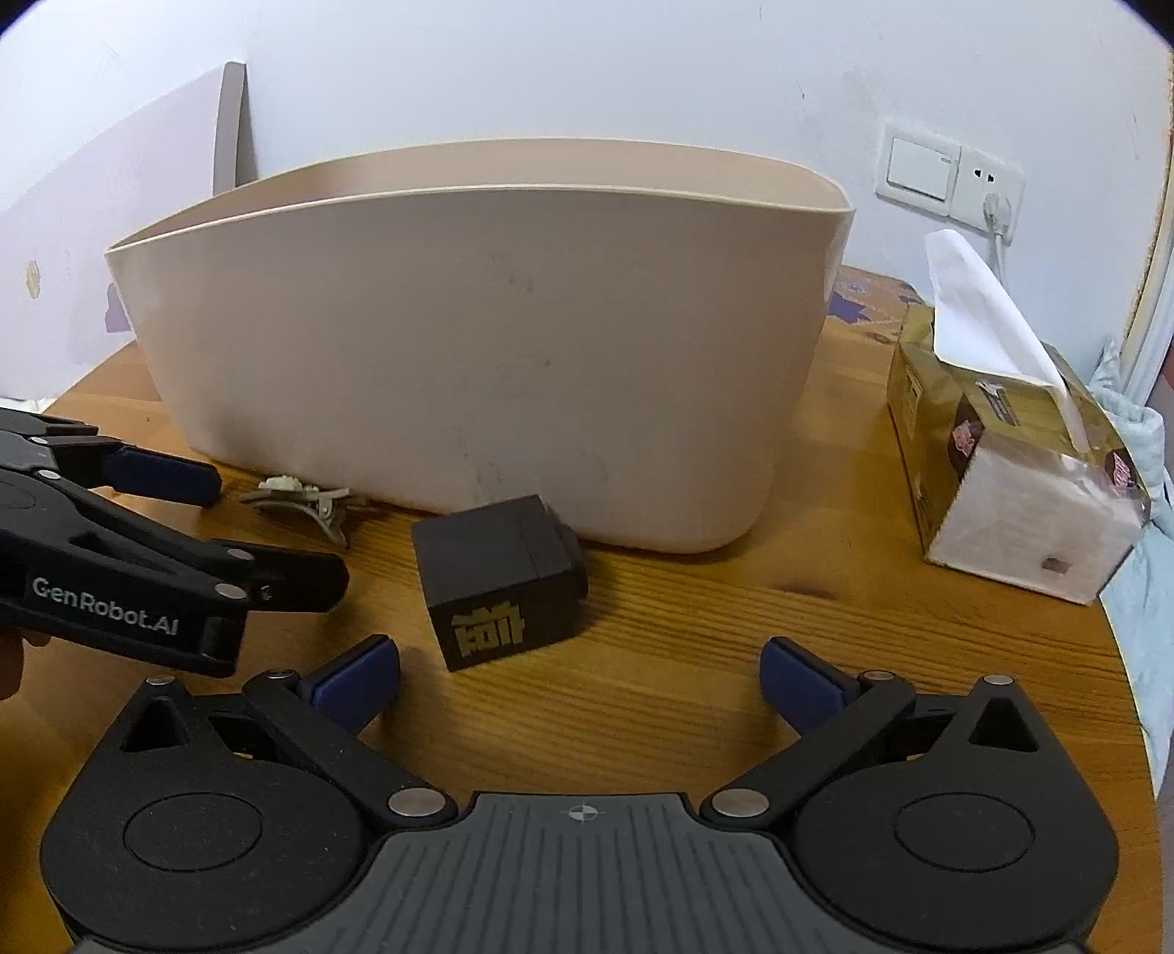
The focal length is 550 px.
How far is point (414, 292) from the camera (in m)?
0.12
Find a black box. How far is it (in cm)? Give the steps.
Pixel: (503, 571)
Edge pixels: (425, 598), (582, 556)
Apparent size = √((582 − 425)² + (598 − 556)²) = 163 px
Actual size ≈ 4.3 cm
Distance from the camera = focal length × actual size / apparent size = 550 × 4.3 / 163 = 14.5 cm
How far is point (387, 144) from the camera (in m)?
0.52
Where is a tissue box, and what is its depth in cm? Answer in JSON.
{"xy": [1009, 505], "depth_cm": 15.3}
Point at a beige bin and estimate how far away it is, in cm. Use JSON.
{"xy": [588, 326], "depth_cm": 12.1}
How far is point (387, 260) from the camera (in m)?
0.12
